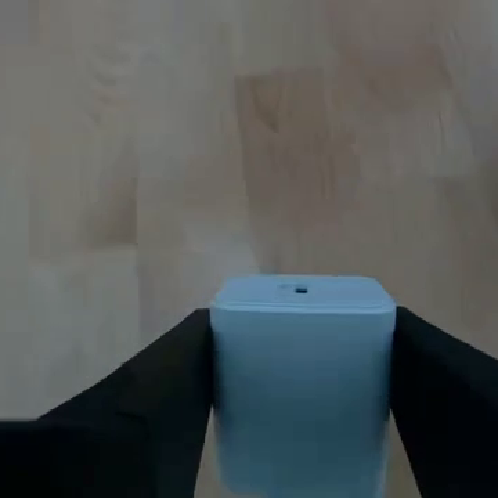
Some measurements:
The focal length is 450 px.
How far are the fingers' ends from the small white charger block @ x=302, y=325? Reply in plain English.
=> 0.027 metres.
